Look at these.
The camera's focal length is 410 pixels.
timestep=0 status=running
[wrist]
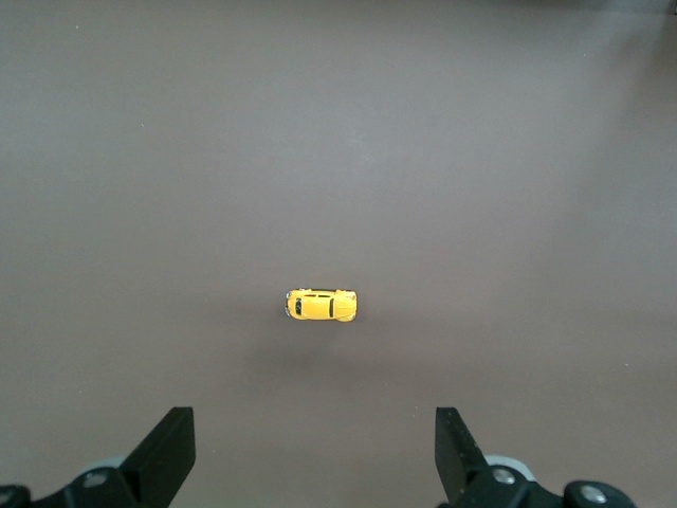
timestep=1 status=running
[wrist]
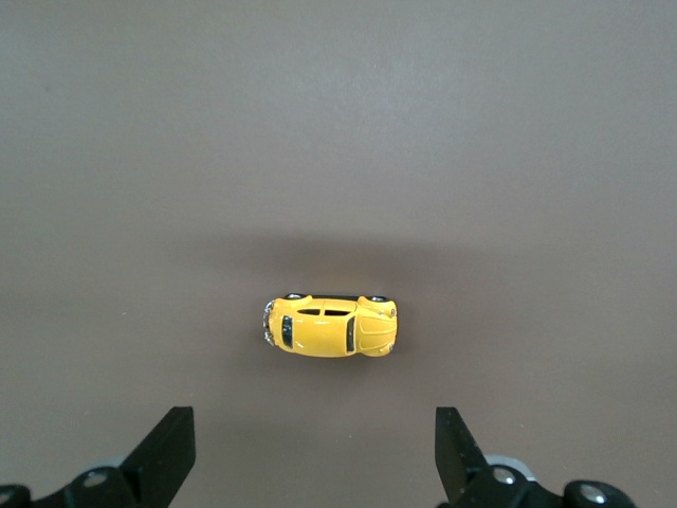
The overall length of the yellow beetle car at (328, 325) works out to 0.112m.
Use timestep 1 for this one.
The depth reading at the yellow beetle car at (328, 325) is 0.315m.
